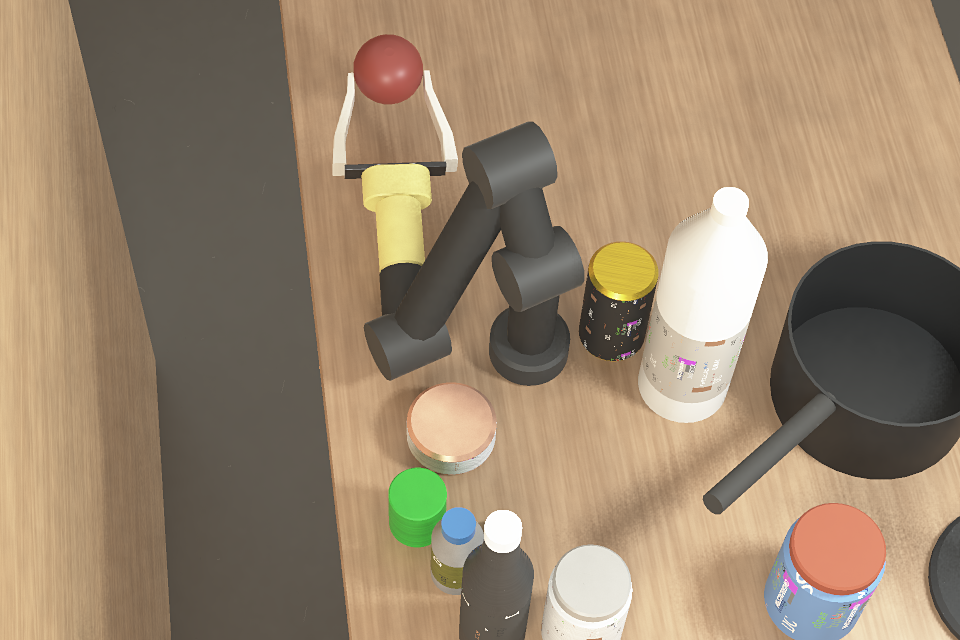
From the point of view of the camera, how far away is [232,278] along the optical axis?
2897mm

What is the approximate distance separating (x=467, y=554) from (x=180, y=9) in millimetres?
1845

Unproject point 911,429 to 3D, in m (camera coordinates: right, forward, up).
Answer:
(0.389, 1.626, -0.099)

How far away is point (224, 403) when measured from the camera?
277.9 centimetres

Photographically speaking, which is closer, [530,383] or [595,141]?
[530,383]

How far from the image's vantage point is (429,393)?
1712mm

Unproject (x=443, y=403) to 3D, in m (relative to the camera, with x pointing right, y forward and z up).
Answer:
(-0.035, 1.707, -0.079)

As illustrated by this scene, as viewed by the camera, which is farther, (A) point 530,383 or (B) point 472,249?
(A) point 530,383

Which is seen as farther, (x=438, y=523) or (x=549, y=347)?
(x=549, y=347)

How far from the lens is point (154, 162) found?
300.9cm

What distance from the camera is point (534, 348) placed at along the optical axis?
5.664 feet

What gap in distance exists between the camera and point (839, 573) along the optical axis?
1.531 m

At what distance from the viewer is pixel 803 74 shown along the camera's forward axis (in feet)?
6.473

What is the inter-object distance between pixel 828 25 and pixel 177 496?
1.236 meters

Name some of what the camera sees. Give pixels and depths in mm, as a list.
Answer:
- bottle [453, 548]: 1573 mm
- can [451, 428]: 1693 mm

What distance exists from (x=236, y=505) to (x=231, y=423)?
139mm

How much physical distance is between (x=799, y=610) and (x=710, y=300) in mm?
284

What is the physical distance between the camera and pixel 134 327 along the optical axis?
2.511 m
